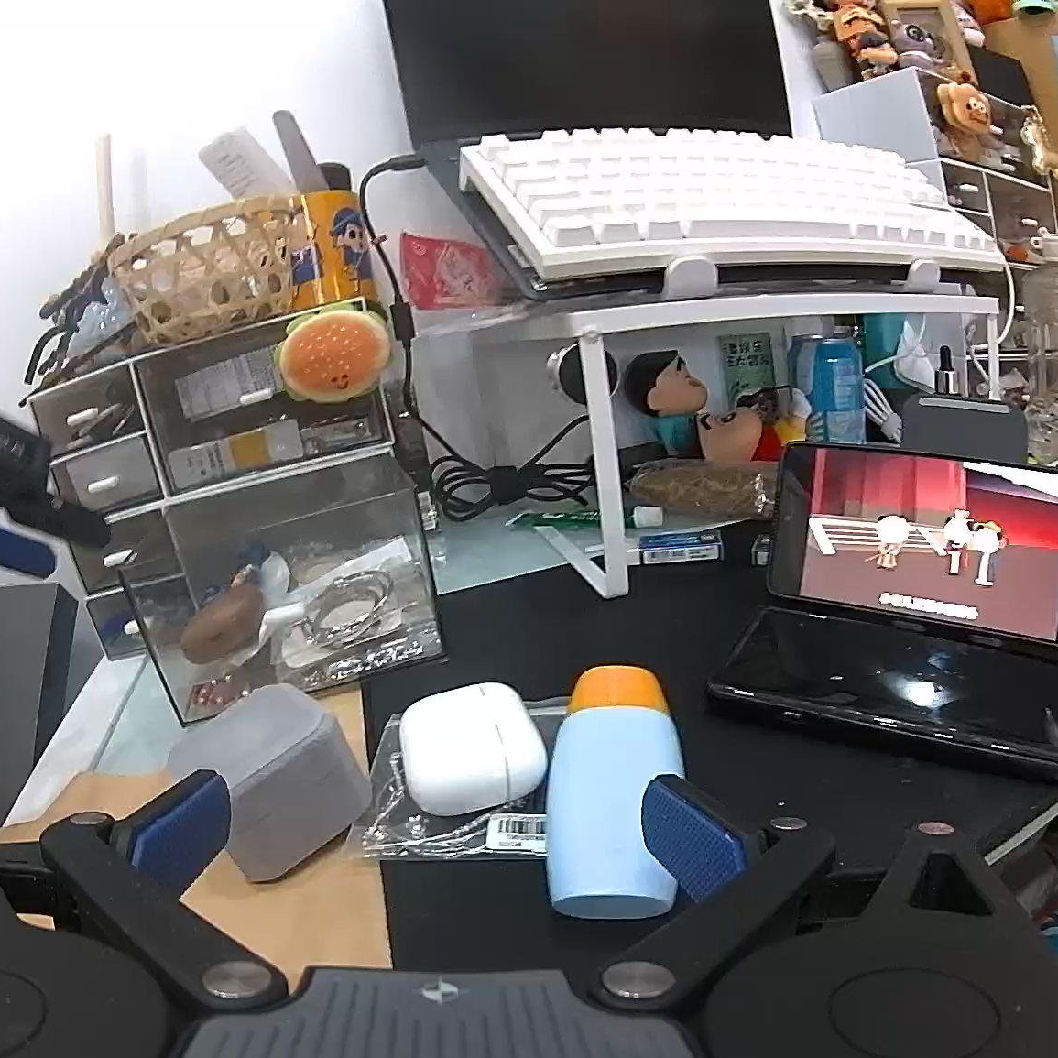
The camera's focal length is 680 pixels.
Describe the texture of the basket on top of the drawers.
Open woven lattice
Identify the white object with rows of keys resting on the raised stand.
It is a computer keyboard.
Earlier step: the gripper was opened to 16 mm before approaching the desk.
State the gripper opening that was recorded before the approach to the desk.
The gripper was opened to 16 mm.
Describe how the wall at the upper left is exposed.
The wall at the upper left looks very bright and washed out.
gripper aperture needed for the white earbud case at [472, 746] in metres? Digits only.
0.044
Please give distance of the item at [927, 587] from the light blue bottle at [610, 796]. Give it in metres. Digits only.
0.172
